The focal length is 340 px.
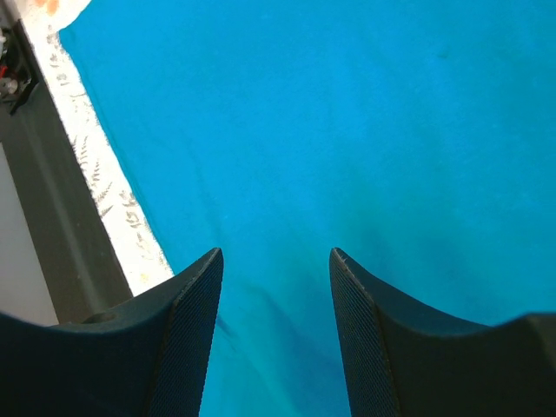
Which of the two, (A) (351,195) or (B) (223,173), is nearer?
(A) (351,195)

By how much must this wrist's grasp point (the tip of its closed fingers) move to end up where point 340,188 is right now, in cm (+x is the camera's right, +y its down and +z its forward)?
(4.4, -3.5, 8.4)

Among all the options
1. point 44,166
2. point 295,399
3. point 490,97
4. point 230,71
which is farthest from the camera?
point 44,166

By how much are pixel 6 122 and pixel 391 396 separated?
594mm

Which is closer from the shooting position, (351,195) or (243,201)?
(351,195)

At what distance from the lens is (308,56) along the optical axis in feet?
0.83

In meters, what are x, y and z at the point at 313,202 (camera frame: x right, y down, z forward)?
(0.025, -0.007, 0.243)

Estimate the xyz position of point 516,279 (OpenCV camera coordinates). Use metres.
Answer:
(0.129, 0.036, 0.182)

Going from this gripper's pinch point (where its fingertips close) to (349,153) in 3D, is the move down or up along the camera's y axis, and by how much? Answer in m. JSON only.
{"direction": "up", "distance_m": 0.059}

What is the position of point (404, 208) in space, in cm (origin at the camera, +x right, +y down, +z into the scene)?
(7.9, -0.3, 21.3)

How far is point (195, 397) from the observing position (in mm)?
103

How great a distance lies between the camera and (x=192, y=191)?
297 mm

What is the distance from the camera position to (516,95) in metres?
0.19

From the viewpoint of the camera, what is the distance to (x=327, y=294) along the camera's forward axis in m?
0.23

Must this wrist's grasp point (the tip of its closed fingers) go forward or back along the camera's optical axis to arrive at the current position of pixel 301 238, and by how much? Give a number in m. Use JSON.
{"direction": "forward", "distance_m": 0.096}

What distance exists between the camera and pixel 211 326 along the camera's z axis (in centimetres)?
12.6

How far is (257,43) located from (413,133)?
0.485ft

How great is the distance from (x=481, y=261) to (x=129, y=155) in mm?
317

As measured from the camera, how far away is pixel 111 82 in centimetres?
36.3

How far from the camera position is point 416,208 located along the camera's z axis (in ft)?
0.69

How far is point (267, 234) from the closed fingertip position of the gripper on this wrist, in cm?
11.1

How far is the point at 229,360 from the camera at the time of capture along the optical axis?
0.27m

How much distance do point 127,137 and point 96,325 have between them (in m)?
0.32

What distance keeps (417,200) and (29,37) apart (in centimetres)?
54.3

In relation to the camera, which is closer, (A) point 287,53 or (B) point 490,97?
(B) point 490,97

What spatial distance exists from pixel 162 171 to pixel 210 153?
0.06 meters

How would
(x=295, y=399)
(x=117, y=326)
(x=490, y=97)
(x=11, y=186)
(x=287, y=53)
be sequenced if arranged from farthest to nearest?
(x=11, y=186)
(x=287, y=53)
(x=295, y=399)
(x=490, y=97)
(x=117, y=326)
